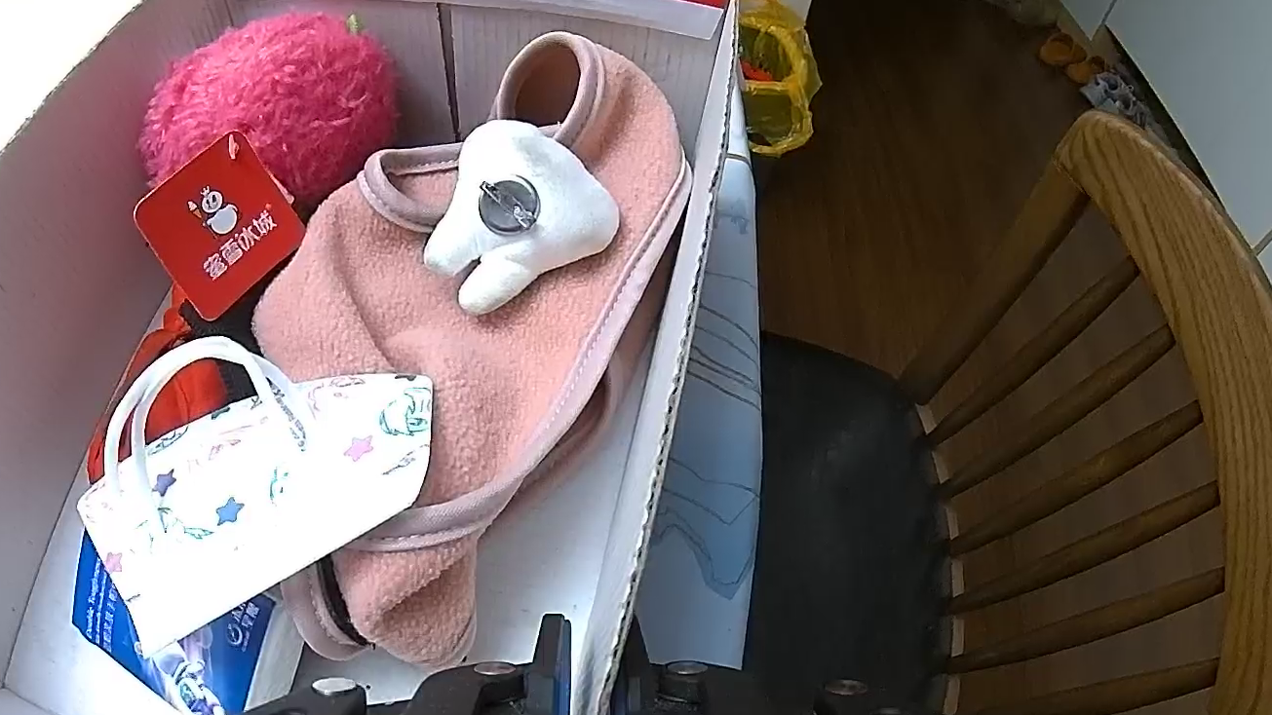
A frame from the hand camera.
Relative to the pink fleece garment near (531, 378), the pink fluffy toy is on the left in the image.
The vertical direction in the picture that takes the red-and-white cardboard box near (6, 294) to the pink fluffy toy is up.
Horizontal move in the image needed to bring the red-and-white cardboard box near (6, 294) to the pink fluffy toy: right.
